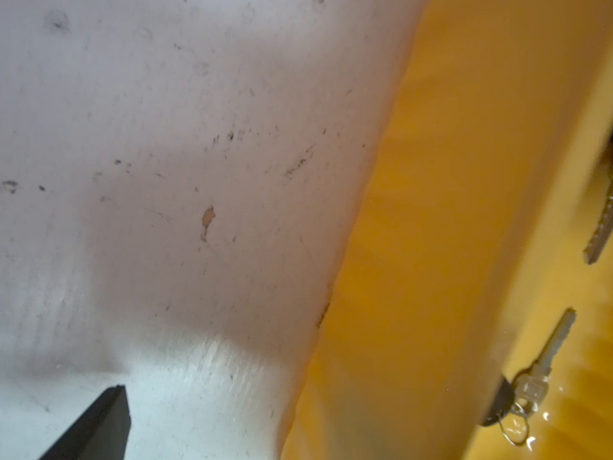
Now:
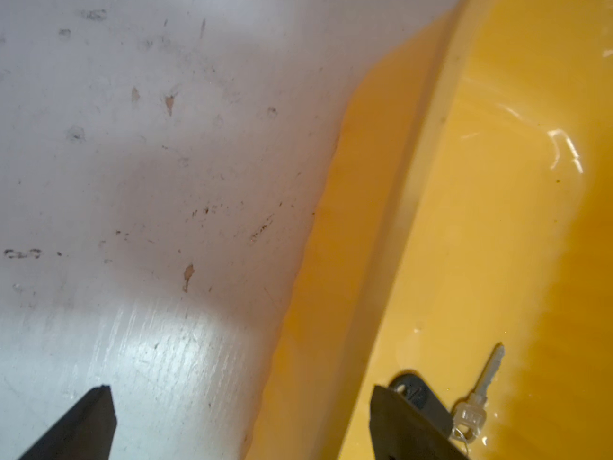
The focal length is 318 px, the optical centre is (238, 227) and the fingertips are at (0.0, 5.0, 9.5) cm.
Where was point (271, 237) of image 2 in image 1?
[310, 174]
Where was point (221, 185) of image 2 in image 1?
[250, 103]
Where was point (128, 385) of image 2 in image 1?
[135, 354]
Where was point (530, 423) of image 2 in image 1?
[603, 396]
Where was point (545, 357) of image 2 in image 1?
out of view
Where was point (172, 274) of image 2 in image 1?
[187, 218]
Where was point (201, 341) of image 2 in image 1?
[223, 303]
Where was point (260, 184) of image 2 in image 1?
[299, 103]
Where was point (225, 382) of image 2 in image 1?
[249, 351]
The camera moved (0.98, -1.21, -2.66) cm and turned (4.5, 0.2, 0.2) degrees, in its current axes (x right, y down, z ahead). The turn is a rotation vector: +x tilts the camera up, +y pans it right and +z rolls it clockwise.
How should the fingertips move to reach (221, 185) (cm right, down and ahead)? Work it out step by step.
In image 1: (250, 103)
Lens distortion: small
With the camera's turn undone = (250, 103) rotated by (-4.5, -0.2, -0.2) degrees = (248, 131)
Parallax in y = 131 − 185 = -54 px
Pixels from centre = 131 − 227 = -96 px
Depth = (focal length × move down − pixels from centre × move ahead) / parallax = (318 × (-1.21) − (-96) × (-2.66)) / (-54) = (-384.78 − 255.36) / (-54) = -640.14 / (-54) = 11.9 cm
Right of the camera = (x − centre x) × depth / focal length = (221 − 238) × 11.9 / 318 = -0.6 cm
Down from the camera = (y − centre y) × depth / focal length = (185 − 227) × 11.9 / 318 = -1.6 cm
Offset = (right, down, depth) − fingertips = (-0.6, -1.6, 11.9) − (0.0, 5.0, 9.5) = (-0.6, -6.6, 2.4) cm
Between the fingers? no
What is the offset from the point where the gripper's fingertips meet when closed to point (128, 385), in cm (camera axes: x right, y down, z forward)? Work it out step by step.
In image 1: (135, 354)
Lens distortion: small
With the camera's turn undone = (135, 354) rotated by (-4.5, -0.2, -0.2) degrees = (131, 385)
Parallax in x = 131 − 128 = 3 px, too small to triangulate
Depth ≈ 13.0 cm
Right of the camera ≈ -4.5 cm
Down from the camera ≈ 6.1 cm
Offset = (right, down, depth) − fingertips = (-4.5, 6.1, 13.0) − (0.0, 5.0, 9.5) = (-4.5, 1.1, 3.5) cm
Between the fingers? no
